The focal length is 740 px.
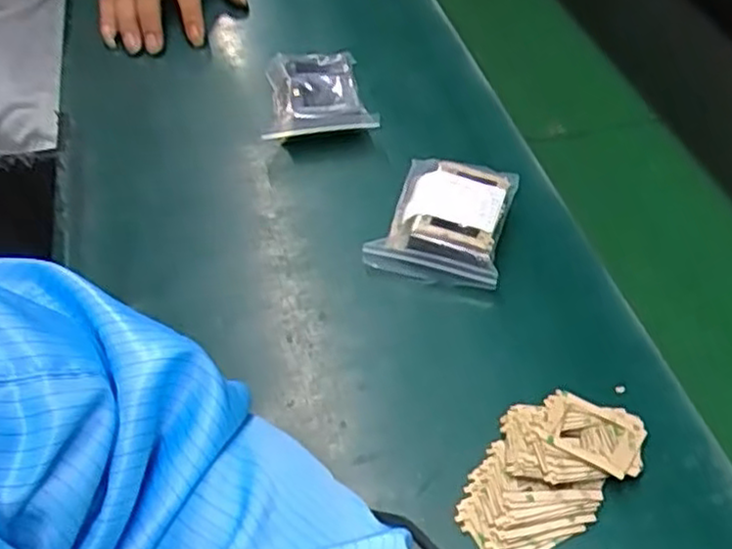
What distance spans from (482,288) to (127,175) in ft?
0.959

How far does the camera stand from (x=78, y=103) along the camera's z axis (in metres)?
0.678

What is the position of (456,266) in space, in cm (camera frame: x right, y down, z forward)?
(6.0, -0.5, 48.4)

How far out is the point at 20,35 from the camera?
110.4cm

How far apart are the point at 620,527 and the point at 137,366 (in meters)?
0.247

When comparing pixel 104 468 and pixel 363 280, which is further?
pixel 363 280

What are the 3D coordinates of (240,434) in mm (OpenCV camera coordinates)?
(-51, 66, 312)

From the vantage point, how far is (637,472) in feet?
1.239

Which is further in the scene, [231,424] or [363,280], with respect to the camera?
[363,280]

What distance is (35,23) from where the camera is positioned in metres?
1.121

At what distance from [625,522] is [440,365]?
0.458 feet

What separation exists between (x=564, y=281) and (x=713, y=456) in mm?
149

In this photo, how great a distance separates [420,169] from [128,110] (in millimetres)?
282

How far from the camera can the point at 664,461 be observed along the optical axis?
0.390m

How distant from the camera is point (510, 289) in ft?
1.576

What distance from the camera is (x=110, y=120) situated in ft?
2.172

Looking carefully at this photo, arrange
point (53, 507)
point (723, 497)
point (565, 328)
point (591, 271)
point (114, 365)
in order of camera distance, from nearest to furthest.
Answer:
point (53, 507) < point (114, 365) < point (723, 497) < point (565, 328) < point (591, 271)

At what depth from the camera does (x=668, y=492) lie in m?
0.376

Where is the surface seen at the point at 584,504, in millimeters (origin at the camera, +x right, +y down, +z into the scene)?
(114, 120, 371)

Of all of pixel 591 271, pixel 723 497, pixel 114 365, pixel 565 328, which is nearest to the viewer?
pixel 114 365

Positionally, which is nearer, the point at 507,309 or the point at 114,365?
the point at 114,365

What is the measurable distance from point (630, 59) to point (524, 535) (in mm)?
1206

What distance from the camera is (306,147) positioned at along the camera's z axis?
0.600 m
